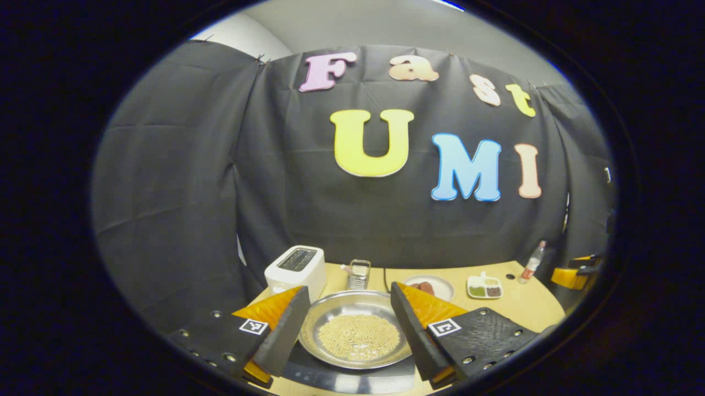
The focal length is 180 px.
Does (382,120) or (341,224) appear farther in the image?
(341,224)

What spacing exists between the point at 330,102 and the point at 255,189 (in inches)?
24.07

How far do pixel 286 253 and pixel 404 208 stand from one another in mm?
512

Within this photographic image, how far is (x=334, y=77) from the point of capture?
0.646 m

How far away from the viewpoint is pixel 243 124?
0.757 meters

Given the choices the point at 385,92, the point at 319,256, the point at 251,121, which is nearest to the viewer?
the point at 319,256

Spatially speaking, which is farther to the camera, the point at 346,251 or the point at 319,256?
the point at 346,251

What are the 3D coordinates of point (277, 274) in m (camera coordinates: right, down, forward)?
(-0.216, 0.237, 0.436)

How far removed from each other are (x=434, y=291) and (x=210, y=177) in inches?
43.76

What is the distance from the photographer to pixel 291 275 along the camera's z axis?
0.439m

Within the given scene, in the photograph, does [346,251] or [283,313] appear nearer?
[283,313]

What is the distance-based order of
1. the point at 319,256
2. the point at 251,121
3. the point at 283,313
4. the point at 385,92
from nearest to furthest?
the point at 283,313, the point at 319,256, the point at 385,92, the point at 251,121

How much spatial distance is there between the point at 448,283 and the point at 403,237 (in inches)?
12.16

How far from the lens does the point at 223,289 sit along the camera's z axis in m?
0.608

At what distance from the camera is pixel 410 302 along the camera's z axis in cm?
10.9

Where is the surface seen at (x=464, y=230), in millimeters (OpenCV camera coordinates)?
(518, 146, 689)

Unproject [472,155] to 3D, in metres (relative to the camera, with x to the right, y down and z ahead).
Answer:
(0.530, -0.236, 0.619)

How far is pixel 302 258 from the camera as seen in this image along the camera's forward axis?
54.4cm

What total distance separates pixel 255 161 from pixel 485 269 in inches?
52.23

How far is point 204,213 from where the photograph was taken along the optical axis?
0.589 metres

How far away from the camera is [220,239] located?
2.180 ft

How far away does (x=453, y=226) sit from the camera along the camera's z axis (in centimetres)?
69.6

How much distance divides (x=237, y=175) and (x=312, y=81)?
0.686m
